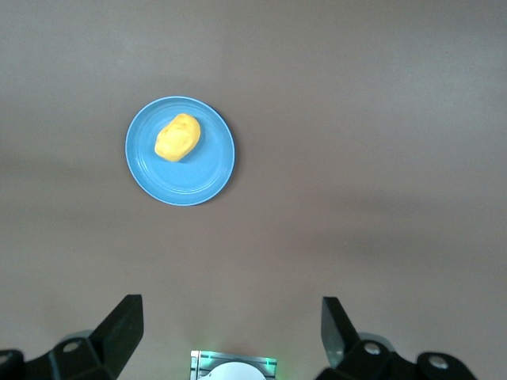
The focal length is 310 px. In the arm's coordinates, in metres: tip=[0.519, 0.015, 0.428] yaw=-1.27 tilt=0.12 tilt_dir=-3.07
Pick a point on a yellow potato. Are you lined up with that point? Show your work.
Yellow potato: at (178, 138)
Spot straight below the gripper: (253, 169)
Error right in the picture: about -0.127 m
Error up in the picture: about 0.064 m
Picture right, in the arm's axes = (cos(yaw), sin(yaw)) = (cos(-1.27), sin(-1.27)) = (0.296, -0.955)
Picture up, in the arm's axes = (-sin(yaw), cos(yaw)) = (0.955, 0.296)
Move = error right * picture right + error up * picture up = -0.127 * (0.296, -0.955) + 0.064 * (0.955, 0.296) = (0.024, 0.140) m
Goal = tip + move = (0.519, 0.015) + (0.024, 0.140) = (0.543, 0.155) m
Length of the move = sqrt(0.024^2 + 0.140^2) = 0.142 m
Lined up (within 0.02 m)? 0.142 >= 0.02, so no
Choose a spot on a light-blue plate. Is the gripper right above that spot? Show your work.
Light-blue plate: at (191, 181)
Spot straight below the gripper: (253, 169)
Error right in the picture: about -0.120 m
Error up in the picture: about -0.021 m
Picture right, in the arm's axes = (cos(yaw), sin(yaw)) = (cos(-1.27), sin(-1.27)) = (0.296, -0.955)
Picture up, in the arm's axes = (-sin(yaw), cos(yaw)) = (0.955, 0.296)
Move = error right * picture right + error up * picture up = -0.120 * (0.296, -0.955) + (-0.021) * (0.955, 0.296) = (-0.056, 0.108) m
Goal = tip + move = (0.519, 0.015) + (-0.056, 0.108) = (0.463, 0.123) m
Length of the move = sqrt((-0.056)^2 + 0.108^2) = 0.122 m
Lined up (within 0.02 m)? 0.122 >= 0.02, so no
